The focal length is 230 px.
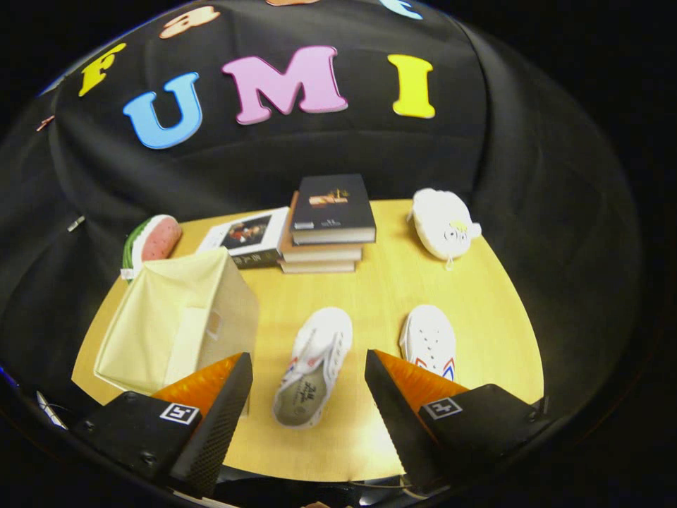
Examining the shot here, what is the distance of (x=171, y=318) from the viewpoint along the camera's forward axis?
1.244 feet

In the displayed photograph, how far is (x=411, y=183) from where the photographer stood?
84.2 cm

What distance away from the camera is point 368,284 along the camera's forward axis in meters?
0.474

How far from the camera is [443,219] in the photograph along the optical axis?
1.551 feet

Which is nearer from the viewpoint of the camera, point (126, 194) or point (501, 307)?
point (501, 307)

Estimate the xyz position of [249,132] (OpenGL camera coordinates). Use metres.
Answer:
(-0.277, 0.470, -0.628)

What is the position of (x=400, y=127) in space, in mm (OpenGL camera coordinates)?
(232, 503, -673)

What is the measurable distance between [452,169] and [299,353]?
0.919m

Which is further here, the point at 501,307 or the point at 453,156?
the point at 453,156

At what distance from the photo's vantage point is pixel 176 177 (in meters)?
0.680

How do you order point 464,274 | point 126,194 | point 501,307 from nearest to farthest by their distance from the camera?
point 501,307, point 464,274, point 126,194

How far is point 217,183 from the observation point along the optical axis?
29.22 inches

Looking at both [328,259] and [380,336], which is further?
[328,259]

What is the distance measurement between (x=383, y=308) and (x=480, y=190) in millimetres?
832

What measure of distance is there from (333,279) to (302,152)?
0.521m

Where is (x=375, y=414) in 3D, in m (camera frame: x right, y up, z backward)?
(0.067, -0.277, -0.268)

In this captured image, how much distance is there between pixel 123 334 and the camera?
0.774 feet

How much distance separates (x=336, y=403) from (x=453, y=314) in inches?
10.99

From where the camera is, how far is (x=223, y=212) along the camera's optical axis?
2.739ft

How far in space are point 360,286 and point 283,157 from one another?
0.565 meters

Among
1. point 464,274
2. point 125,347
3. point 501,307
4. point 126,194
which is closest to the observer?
point 125,347

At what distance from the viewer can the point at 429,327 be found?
1.086 feet

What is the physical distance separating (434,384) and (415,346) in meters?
0.241
